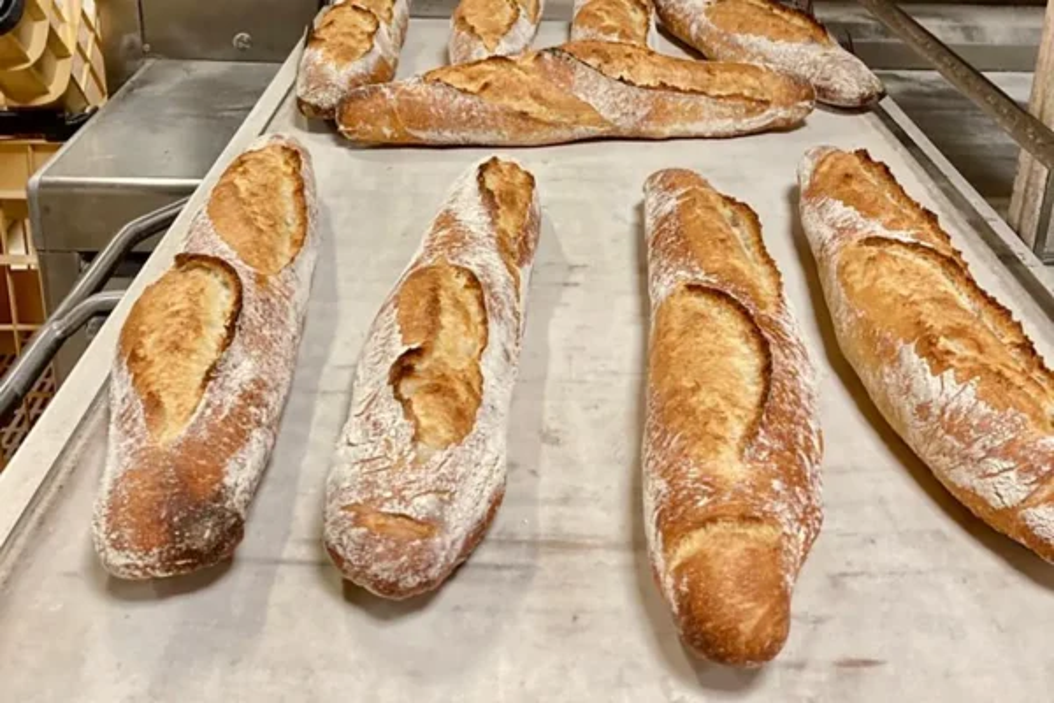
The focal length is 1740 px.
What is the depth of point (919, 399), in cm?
123.1
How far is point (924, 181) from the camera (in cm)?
161.6
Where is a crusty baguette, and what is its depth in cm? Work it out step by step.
Position in the image: (724, 426)
Endpoints: (703, 180), (745, 661)
Size in pixels = sqrt((745 - 703)**2 + (661 - 180)**2) = 483 px
Physical size ~ 33.0 cm
Distance from the camera = focal length * physical size / size in pixels = 1740 * 33.0 / 483 = 118.9 cm
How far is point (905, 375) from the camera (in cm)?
125.2
